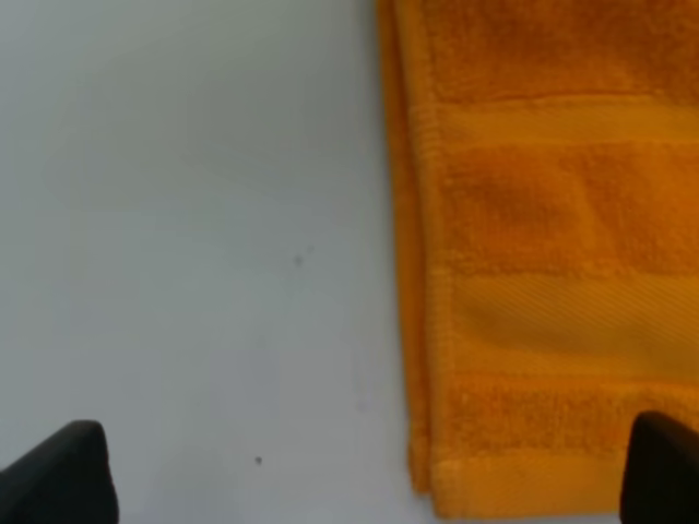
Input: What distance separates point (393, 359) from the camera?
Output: 18.1cm.
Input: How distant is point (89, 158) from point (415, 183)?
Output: 8.4cm.
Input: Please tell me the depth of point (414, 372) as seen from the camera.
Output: 17.8cm.
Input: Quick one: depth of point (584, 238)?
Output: 16.7cm.
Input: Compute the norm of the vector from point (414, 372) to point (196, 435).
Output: 6.5cm.
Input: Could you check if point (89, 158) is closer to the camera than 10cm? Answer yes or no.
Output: No.
